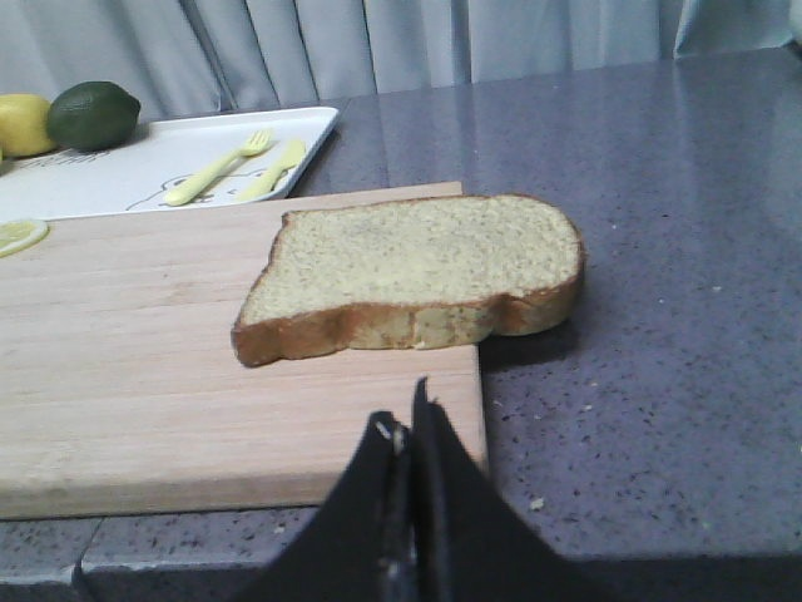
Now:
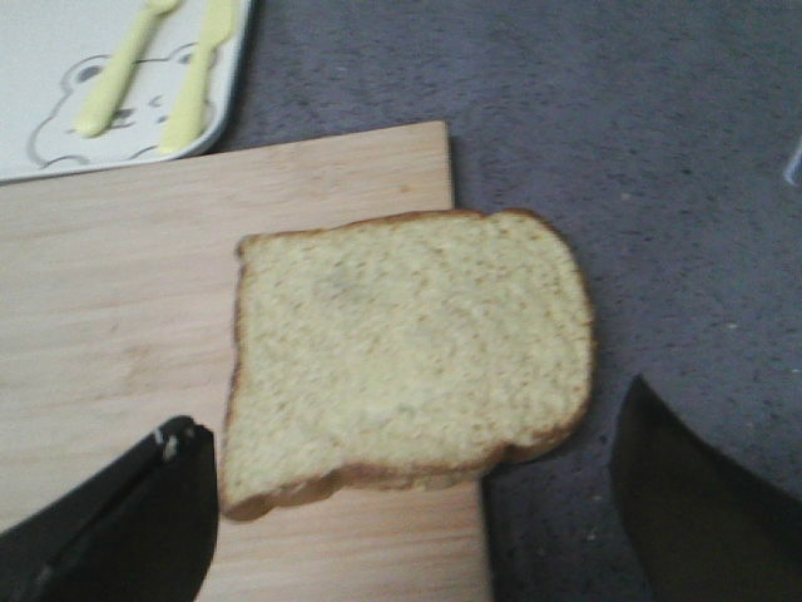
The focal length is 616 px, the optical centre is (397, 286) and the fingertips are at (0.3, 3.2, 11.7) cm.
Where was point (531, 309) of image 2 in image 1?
[527, 235]
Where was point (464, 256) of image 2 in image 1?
[470, 213]
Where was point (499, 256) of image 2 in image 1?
[500, 213]
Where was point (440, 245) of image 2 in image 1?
[451, 209]
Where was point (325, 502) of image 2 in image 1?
[330, 356]
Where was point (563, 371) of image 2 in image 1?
[553, 263]
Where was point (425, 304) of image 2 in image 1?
[435, 233]
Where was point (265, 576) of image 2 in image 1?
[262, 397]
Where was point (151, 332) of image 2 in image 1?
[196, 276]
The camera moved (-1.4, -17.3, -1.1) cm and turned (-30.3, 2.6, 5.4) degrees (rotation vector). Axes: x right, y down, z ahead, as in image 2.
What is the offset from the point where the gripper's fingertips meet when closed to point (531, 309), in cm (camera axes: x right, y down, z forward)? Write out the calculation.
Match in image 1: (527, 235)
Lens distortion: small
Without the rotation = (527, 235) rotated by (30.3, -2.6, -5.4) degrees = (499, -158)
Parallax in y = -158 - 309 = -467 px
Pixels from centre = -158 - 286 = -444 px
Depth = (focal length × move down - pixels from centre × move ahead) / parallax = (616 × (-17.3) - (-444) × (-1.1)) / (-467) = (-10656.8 - 488.4) / (-467) = -11145.2 / (-467) = 23.9 cm
Right of the camera = (x - centre x) × depth / focal length = (531 - 397) × 23.9 / 616 = 5.2 cm
Down from the camera = (y - centre y) × depth / focal length = (309 - 286) × 23.9 / 616 = 0.9 cm
From the fingertips = (right, down, depth) - fingertips = (5.2, 0.9, 23.9) - (0.3, 3.2, 11.7) = (4.9, -2.3, 12.2) cm
Is that point where the fingertips would close? no
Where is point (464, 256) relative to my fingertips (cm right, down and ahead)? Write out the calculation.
Match in image 1: (470, 213)
Lens distortion: small
Without the rotation = (470, 213) rotated by (30.3, -2.6, -5.4) degrees = (428, -185)
Parallax in y = -185 - 256 = -441 px
Pixels from centre = -185 - 286 = -471 px
Depth = (focal length × move down - pixels from centre × move ahead) / parallax = (616 × (-17.3) - (-471) × (-1.1)) / (-441) = (-10656.8 - 518.1) / (-441) = -11174.9 / (-441) = 25.3 cm
Right of the camera = (x - centre x) × depth / focal length = (464 - 397) × 25.3 / 616 = 2.8 cm
Down from the camera = (y - centre y) × depth / focal length = (256 - 286) × 25.3 / 616 = -1.2 cm
From the fingertips = (right, down, depth) - fingertips = (2.8, -1.2, 25.3) - (0.3, 3.2, 11.7) = (2.5, -4.4, 13.6) cm
Is that point where the fingertips would close? no
